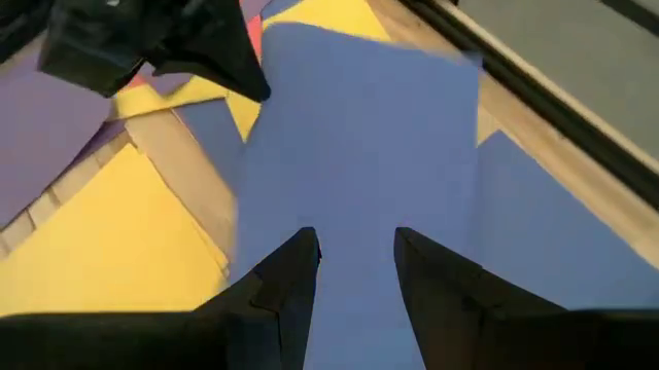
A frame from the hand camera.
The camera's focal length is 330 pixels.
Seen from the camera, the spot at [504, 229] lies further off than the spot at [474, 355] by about 30 centimetres.
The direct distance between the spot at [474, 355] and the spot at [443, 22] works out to 45 centimetres.
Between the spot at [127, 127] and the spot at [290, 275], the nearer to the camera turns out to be the spot at [290, 275].
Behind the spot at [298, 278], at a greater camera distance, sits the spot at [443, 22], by 35 centimetres.
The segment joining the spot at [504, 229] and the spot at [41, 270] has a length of 57 centimetres.
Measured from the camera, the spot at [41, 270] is 43 centimetres away.
